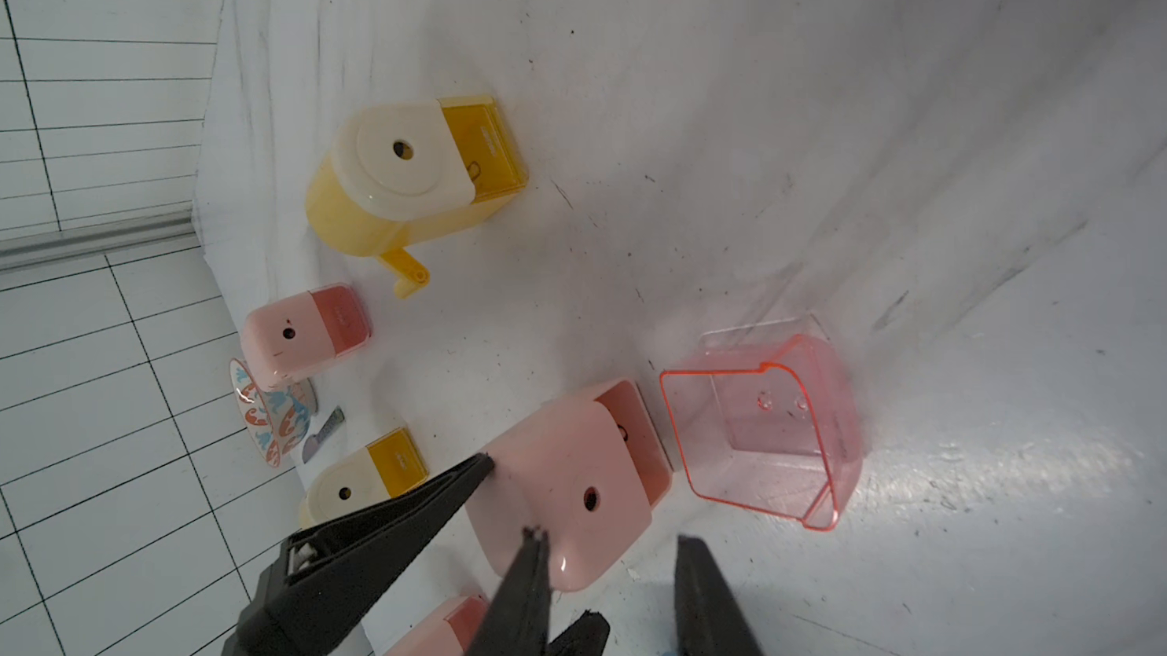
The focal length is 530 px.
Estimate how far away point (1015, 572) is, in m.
0.168
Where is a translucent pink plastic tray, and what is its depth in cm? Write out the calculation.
Location: (755, 397)
Edges: (738, 328), (793, 518)
Span in pixels = sqrt((793 - 738)**2 + (518 - 328)**2) = 198 px
Physical span ~ 7.8 cm
Distance = focal length * physical span / span in pixels = 530 * 7.8 / 198 = 20.9 cm
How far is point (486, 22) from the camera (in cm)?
26.0
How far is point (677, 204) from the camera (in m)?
0.215
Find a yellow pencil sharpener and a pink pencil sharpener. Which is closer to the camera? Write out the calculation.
Yellow pencil sharpener: at (420, 171), depth ~ 22.4 cm
Pink pencil sharpener: at (305, 328), depth ~ 41.2 cm
Comparison: 22.4 < 41.2
Closer: yellow pencil sharpener
